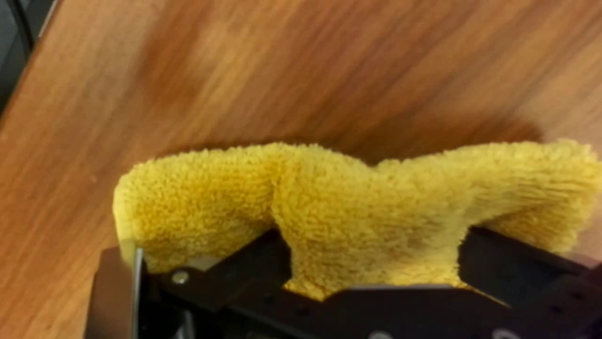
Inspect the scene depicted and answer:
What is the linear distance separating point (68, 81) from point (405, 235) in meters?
0.125

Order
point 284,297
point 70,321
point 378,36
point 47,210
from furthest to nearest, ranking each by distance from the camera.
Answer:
point 70,321
point 47,210
point 378,36
point 284,297

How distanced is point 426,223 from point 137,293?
0.090 metres

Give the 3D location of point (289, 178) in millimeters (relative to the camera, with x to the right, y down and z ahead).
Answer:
(-4, 2, 114)

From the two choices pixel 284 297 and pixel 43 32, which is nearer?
pixel 284 297

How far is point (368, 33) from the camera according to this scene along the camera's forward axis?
108mm

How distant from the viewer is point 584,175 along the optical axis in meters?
0.107

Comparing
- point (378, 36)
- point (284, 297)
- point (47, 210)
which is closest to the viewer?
point (284, 297)

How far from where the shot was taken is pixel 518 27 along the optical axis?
0.349ft

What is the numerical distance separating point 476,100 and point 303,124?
5.9cm

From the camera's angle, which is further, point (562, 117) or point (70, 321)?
point (70, 321)

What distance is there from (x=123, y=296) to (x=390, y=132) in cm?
9.6

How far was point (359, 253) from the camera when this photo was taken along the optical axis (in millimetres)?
120

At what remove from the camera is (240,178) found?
116mm

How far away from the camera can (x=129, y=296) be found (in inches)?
3.51

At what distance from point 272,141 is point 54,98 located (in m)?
0.076

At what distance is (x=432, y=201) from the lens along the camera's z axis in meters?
0.111

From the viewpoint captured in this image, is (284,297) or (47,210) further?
(47,210)

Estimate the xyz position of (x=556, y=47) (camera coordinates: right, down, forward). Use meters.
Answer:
(0.080, -0.039, 0.109)

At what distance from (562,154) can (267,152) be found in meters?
0.094

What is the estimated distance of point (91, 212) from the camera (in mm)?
137

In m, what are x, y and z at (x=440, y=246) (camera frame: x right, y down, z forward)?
(0.050, 0.027, 0.124)

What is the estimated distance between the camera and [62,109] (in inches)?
4.73
